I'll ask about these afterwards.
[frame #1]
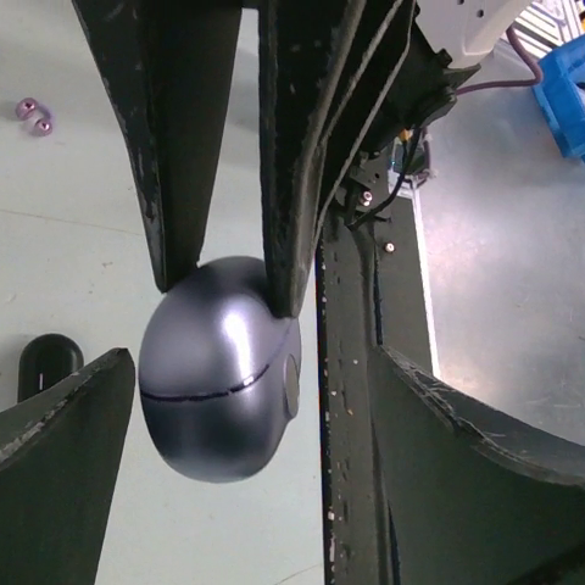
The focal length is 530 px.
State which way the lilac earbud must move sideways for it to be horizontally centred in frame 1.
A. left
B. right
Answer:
B
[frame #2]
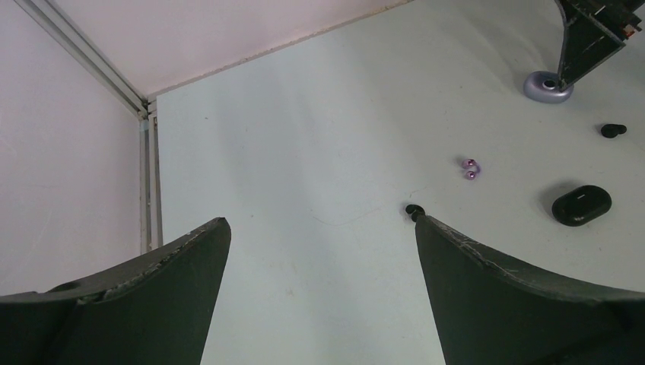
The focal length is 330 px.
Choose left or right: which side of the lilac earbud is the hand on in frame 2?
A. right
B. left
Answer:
B
